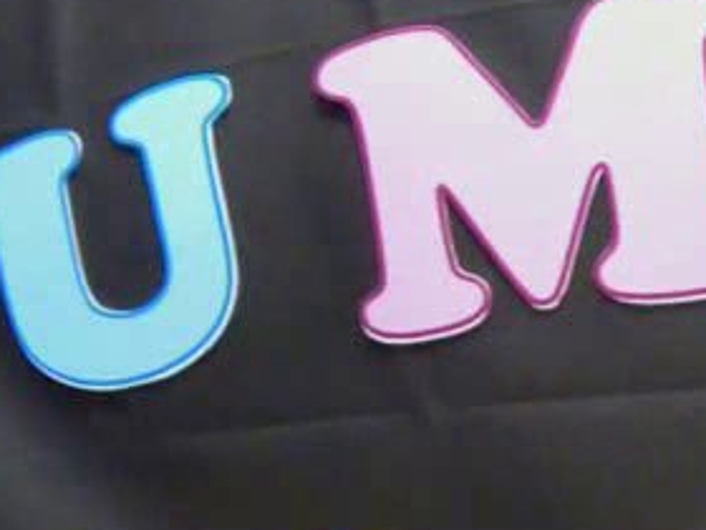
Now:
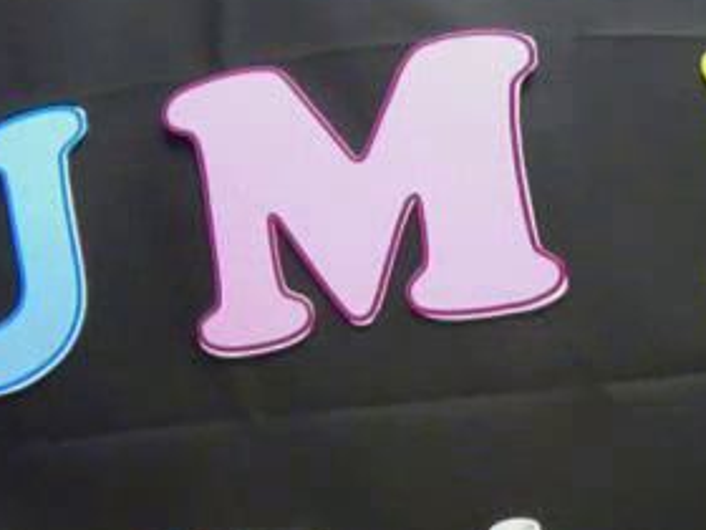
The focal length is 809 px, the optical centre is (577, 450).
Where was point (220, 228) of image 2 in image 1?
[384, 202]
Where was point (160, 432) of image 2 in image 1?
[323, 425]
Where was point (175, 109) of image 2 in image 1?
[328, 74]
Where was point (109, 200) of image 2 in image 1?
[260, 174]
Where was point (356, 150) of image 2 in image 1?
[534, 114]
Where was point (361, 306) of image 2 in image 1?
[544, 288]
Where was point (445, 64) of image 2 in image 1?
[628, 20]
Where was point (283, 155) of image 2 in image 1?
[452, 121]
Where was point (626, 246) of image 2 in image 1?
out of view
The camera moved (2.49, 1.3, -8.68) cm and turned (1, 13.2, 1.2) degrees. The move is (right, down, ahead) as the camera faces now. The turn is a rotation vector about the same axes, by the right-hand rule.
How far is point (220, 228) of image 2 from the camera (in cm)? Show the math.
Same point in image 1: (384, 202)
Lens distortion: too large to triangulate
Estimated depth ≈ 69.8 cm
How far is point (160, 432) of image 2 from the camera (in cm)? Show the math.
Same point in image 1: (323, 425)
Lens distortion: too large to triangulate
Estimated depth ≈ 73.9 cm
